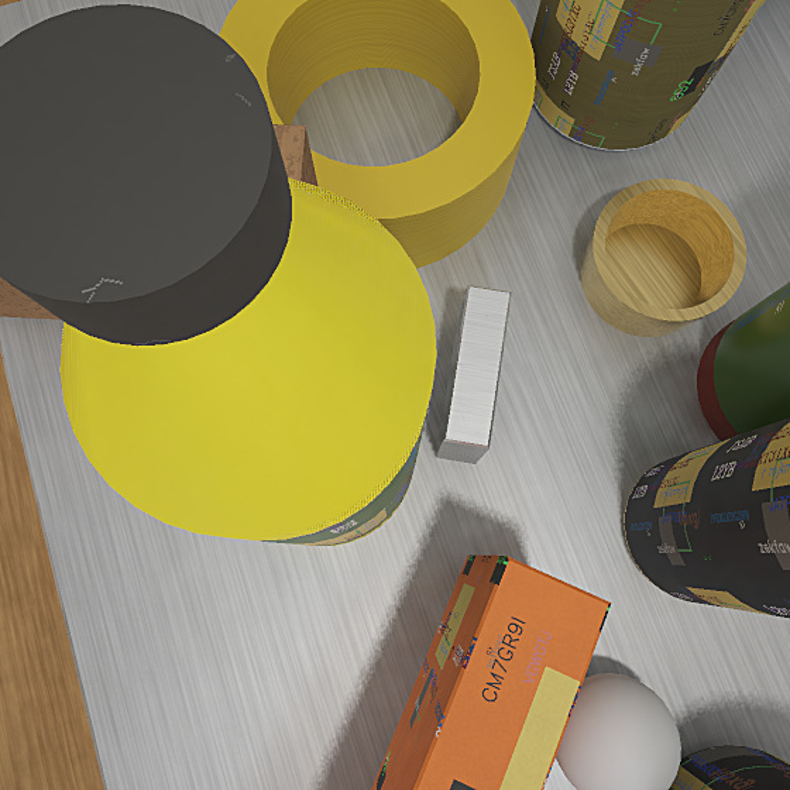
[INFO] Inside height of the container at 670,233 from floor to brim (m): 0.024
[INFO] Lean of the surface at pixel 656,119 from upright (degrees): 0
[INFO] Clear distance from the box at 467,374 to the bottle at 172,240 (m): 0.008
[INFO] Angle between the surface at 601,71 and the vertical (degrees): 0
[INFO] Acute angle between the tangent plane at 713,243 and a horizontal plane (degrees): 86
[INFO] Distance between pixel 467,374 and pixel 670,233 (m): 0.119
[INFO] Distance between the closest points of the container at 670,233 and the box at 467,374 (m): 0.037
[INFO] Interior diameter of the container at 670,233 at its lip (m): 0.047
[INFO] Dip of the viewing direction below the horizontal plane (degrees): 77
